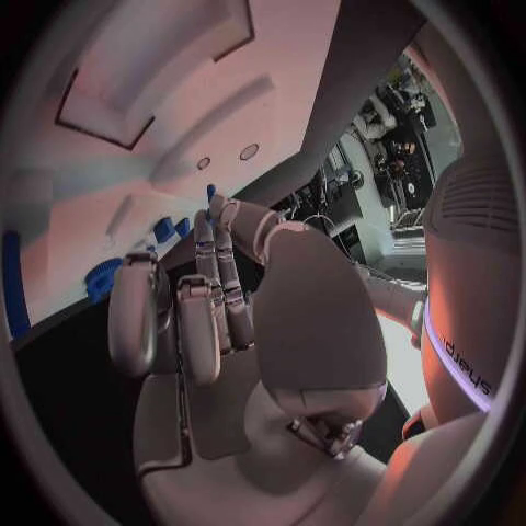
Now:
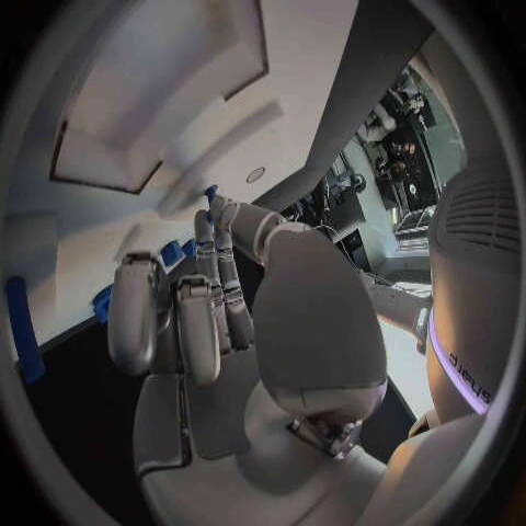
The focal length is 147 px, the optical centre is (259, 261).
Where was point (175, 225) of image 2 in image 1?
[168, 199]
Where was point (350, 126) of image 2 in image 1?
[345, 113]
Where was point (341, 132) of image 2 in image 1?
[336, 118]
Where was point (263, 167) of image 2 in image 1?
[256, 144]
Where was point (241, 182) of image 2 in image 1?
[235, 159]
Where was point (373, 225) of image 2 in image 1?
[370, 222]
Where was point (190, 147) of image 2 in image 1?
[182, 113]
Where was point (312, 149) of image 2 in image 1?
[307, 133]
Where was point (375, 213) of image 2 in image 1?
[373, 210]
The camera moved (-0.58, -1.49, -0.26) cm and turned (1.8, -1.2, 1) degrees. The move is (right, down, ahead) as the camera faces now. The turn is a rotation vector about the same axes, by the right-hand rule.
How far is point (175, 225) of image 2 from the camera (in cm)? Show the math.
Match in image 1: (168, 199)
Lens distortion: too large to triangulate
Estimated depth: about 13.4 cm
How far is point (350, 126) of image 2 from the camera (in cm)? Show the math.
Match in image 1: (345, 113)
Lens distortion: too large to triangulate
Estimated depth: about 16.7 cm
